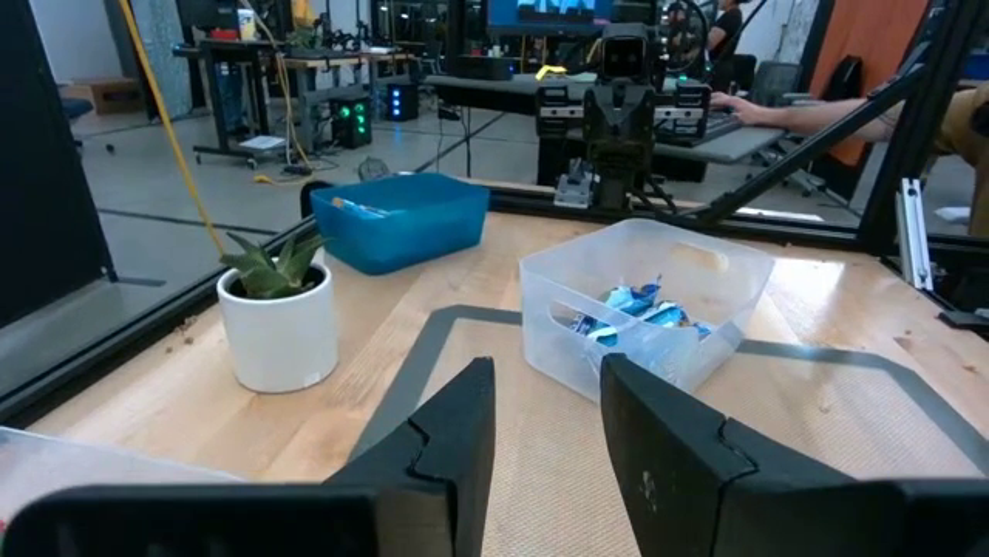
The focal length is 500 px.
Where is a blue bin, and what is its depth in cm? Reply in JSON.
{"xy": [430, 225], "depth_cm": 56.1}
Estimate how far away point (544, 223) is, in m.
0.731
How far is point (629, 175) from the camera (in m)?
0.710
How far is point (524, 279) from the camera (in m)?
0.371
